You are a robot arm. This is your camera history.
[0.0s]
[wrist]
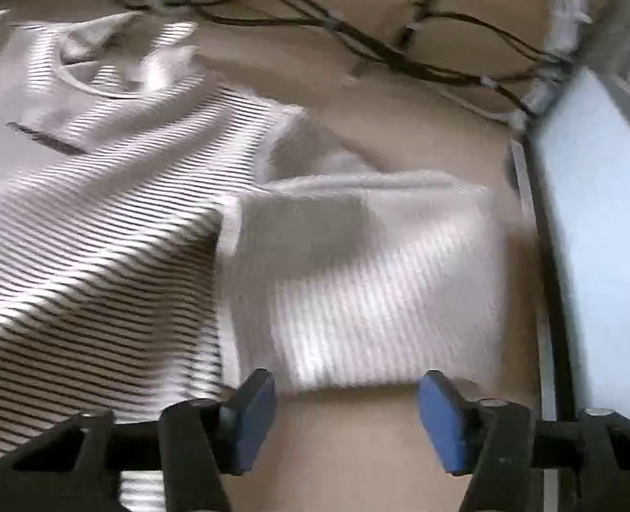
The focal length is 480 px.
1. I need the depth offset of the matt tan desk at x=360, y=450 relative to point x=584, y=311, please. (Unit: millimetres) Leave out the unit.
-31
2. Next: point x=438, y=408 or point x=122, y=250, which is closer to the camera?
point x=438, y=408
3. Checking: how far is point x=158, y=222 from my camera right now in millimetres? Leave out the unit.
196
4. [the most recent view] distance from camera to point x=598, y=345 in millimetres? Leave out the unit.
197
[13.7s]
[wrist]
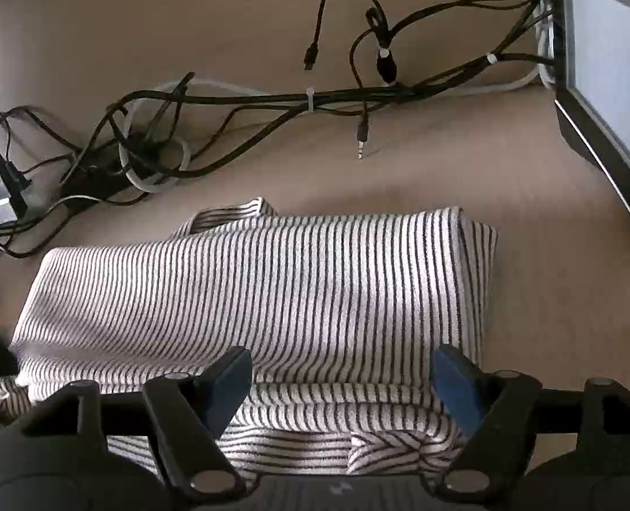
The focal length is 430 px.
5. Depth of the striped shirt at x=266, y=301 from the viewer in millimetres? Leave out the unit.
196
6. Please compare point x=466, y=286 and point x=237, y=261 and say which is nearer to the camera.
point x=466, y=286
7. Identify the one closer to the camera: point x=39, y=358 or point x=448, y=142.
point x=39, y=358
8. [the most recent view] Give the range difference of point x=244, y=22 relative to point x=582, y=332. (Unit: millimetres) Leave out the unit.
159
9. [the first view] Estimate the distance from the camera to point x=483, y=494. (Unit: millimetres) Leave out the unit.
60
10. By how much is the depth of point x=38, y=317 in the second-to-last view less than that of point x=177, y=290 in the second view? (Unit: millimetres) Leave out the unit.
53
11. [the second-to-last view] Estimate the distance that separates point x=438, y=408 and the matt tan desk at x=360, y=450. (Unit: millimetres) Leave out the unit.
92
